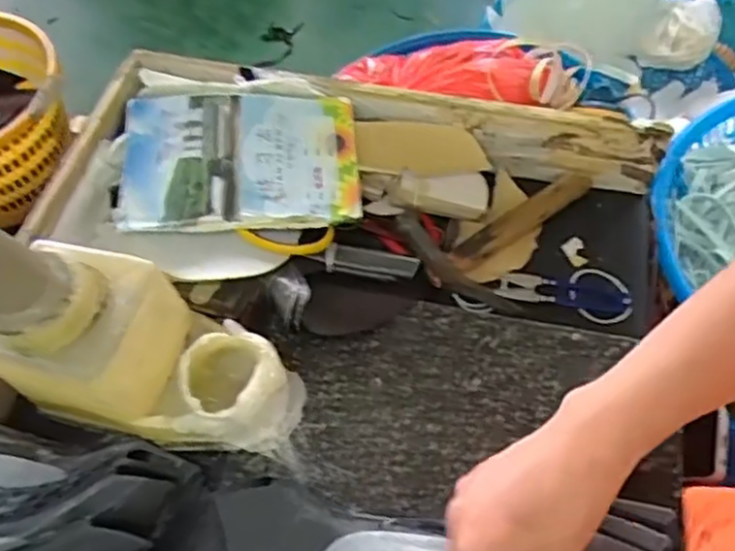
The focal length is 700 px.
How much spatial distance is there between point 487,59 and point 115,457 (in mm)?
673

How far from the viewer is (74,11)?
1874mm

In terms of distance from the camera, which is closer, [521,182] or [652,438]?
[652,438]

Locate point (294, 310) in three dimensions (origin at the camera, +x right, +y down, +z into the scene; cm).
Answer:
(-5.9, 2.9, 56.8)

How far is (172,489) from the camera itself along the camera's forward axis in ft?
1.719

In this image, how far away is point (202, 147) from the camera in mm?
625

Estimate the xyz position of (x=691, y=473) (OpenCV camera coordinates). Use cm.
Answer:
(27.9, 17.1, 60.2)

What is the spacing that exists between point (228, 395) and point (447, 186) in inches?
10.76

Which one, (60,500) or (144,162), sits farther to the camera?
(144,162)

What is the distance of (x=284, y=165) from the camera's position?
2.069 feet

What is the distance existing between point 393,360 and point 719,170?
1.898 feet

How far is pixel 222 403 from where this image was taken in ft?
1.810

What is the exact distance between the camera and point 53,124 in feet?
4.612

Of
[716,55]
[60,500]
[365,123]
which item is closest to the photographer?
[60,500]

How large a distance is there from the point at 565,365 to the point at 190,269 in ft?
1.068

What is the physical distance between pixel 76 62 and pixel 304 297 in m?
1.538

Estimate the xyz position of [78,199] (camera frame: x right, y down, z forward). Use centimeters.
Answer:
(-24.9, -6.5, 60.2)

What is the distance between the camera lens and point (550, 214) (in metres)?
0.661

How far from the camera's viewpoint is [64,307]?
18.28 inches

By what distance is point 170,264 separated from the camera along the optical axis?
0.593 meters

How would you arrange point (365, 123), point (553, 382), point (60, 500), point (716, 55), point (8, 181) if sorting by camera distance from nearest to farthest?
point (60, 500) → point (553, 382) → point (365, 123) → point (716, 55) → point (8, 181)

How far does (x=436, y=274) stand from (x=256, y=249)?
0.527ft
